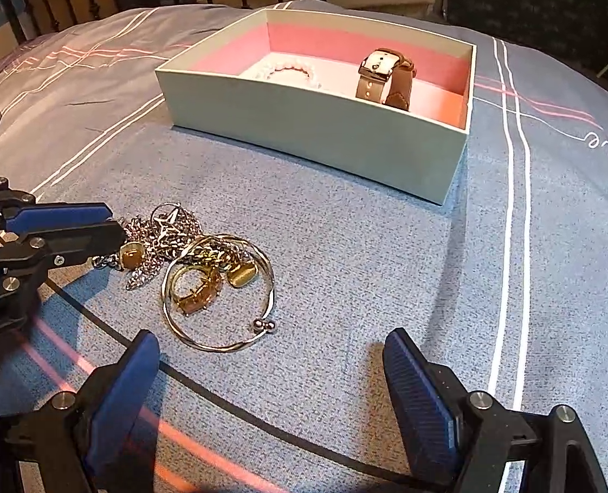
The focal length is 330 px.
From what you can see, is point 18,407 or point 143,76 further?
point 143,76

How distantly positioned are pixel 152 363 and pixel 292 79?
0.25 m

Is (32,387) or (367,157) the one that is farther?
(367,157)

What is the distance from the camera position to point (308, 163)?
0.19m

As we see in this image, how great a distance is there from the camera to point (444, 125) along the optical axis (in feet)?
0.45

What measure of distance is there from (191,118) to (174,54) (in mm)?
215

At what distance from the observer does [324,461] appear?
9.6cm

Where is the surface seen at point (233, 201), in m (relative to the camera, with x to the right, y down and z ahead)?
(-0.037, -0.024, 0.173)

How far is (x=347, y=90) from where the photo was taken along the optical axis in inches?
9.66

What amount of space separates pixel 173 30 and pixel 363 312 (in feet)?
1.69

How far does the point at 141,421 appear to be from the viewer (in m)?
0.10

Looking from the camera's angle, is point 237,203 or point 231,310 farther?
point 237,203

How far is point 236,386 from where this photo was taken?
0.12 m

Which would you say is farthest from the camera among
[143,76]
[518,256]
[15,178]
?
[143,76]

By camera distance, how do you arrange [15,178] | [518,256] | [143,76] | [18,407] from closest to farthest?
1. [18,407]
2. [518,256]
3. [15,178]
4. [143,76]

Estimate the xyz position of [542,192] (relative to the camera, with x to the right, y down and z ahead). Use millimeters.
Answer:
(157, -34, 175)

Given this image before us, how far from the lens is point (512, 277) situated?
14.2 centimetres

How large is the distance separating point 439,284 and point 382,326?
1.37 inches

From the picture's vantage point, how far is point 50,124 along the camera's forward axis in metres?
0.26

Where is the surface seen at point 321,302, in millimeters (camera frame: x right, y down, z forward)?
(7, 23, 137)

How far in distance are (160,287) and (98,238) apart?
4.0 cm

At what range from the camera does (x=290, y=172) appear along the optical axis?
187mm

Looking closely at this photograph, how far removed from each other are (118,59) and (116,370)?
47.0cm
